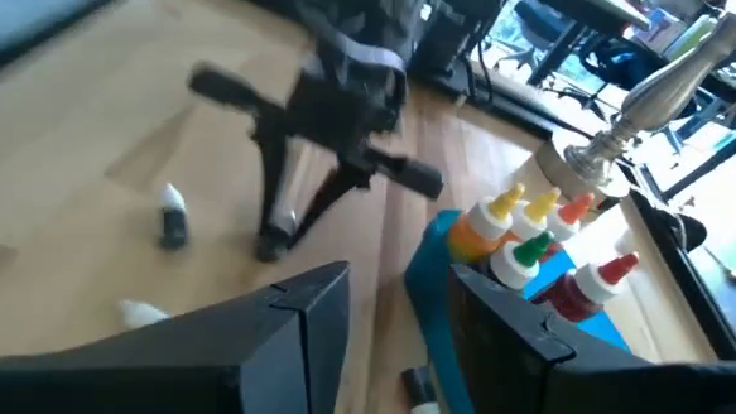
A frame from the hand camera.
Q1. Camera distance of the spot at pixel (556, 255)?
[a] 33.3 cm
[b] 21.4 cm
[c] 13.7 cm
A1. [a] 33.3 cm

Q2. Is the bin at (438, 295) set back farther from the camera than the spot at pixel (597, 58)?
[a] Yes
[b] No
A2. [b] No

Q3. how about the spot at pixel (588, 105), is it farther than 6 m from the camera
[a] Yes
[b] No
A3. [b] No

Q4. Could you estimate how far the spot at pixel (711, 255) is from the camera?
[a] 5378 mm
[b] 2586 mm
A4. [b] 2586 mm

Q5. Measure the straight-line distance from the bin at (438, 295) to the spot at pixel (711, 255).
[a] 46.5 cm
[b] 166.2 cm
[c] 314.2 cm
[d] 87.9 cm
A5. [c] 314.2 cm

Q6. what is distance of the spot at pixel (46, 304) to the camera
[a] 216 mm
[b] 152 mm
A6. [a] 216 mm

